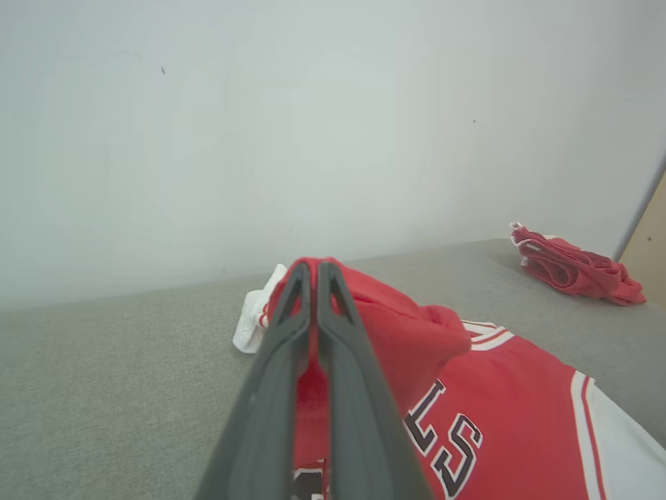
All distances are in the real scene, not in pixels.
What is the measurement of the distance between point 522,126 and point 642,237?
2.615 feet

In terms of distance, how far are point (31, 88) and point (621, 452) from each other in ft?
2.29

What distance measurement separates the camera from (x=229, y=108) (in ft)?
1.61

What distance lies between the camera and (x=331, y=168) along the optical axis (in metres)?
0.61

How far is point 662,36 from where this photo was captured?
0.85 meters

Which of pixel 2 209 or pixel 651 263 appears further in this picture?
pixel 651 263

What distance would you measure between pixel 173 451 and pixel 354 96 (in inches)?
21.84

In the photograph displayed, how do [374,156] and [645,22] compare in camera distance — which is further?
[645,22]

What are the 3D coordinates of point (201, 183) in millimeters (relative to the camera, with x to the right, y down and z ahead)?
(-205, -104, 513)

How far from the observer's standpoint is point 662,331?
445 millimetres

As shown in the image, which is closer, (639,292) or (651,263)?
(639,292)

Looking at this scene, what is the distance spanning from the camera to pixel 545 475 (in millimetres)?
227

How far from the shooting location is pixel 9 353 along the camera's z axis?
0.27m

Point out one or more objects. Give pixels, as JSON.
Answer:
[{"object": "garment", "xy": [412, 334]}]

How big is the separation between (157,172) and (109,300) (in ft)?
0.67

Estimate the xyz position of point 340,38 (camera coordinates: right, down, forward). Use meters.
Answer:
(0.012, -0.327, 0.526)

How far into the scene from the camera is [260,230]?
1.940ft

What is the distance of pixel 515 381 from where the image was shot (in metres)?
0.30
